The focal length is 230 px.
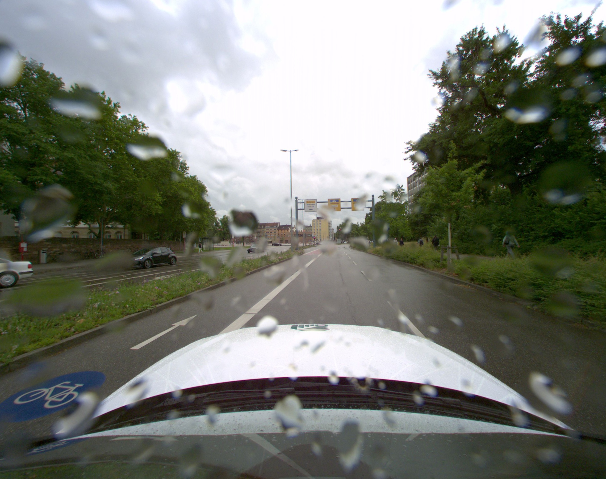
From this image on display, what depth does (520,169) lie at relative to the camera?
18.5 metres

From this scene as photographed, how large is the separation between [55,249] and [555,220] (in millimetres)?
36625

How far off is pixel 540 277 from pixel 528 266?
0.81 metres

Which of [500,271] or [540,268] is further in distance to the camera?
[500,271]

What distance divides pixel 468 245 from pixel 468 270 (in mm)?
13842

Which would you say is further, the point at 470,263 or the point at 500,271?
the point at 470,263

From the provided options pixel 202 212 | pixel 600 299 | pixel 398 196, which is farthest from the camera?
pixel 398 196

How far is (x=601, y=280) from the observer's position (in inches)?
154

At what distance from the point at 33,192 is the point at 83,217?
27.5 feet

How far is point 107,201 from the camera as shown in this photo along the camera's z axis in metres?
24.1

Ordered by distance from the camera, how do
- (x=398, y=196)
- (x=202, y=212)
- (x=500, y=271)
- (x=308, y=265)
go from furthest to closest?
(x=398, y=196), (x=202, y=212), (x=308, y=265), (x=500, y=271)

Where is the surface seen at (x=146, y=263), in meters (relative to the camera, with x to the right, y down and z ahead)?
(-10.62, 1.62, 15.72)

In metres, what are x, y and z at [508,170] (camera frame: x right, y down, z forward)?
(15.85, -5.28, 17.31)

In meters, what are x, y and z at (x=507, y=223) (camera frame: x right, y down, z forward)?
(14.23, -1.12, 15.70)

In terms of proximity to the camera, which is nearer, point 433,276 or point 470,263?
point 470,263

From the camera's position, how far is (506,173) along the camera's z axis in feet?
57.4

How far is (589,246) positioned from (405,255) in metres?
7.68

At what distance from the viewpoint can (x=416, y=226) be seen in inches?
1667

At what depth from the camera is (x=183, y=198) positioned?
30.0 m

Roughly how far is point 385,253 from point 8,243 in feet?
95.6

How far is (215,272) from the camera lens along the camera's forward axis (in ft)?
29.7

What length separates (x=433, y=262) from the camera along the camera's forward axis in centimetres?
1100

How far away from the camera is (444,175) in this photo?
10503 mm
